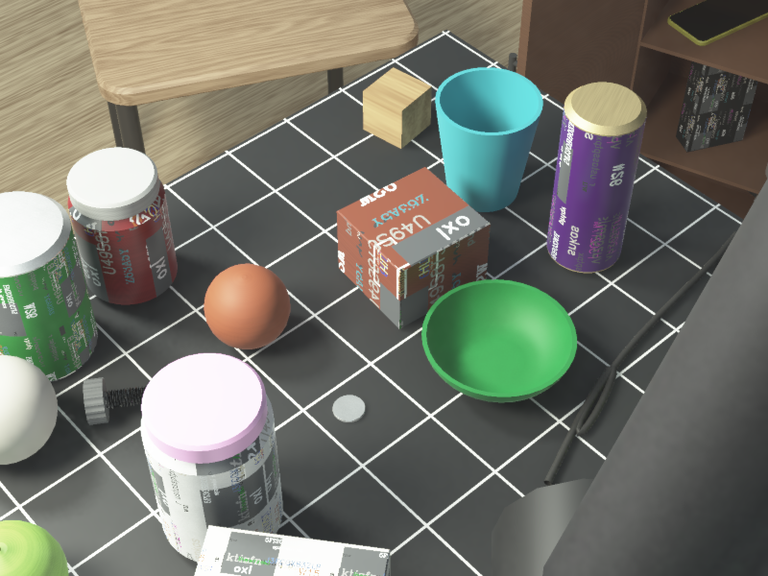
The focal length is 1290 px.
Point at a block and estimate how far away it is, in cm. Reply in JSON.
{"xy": [396, 108], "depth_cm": 98.0}
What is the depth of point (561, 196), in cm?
87.4
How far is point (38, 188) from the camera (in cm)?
221.9
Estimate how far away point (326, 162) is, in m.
0.995
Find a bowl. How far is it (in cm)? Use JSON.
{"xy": [498, 340], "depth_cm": 86.6}
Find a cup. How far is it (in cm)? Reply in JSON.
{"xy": [481, 155], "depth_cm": 90.5}
